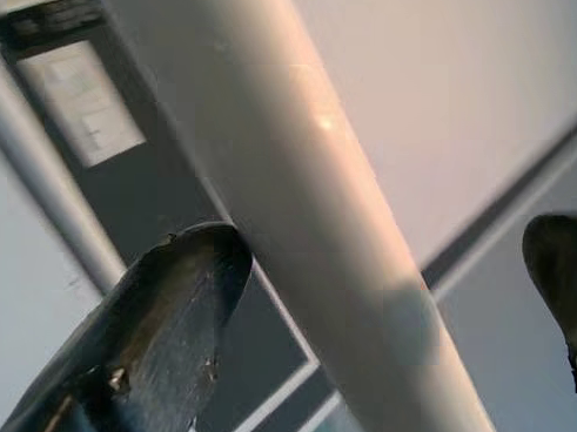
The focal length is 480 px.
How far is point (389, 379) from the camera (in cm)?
8.9
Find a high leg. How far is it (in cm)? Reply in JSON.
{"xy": [309, 150], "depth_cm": 7.9}
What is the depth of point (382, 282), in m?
0.085
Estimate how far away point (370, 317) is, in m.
0.086
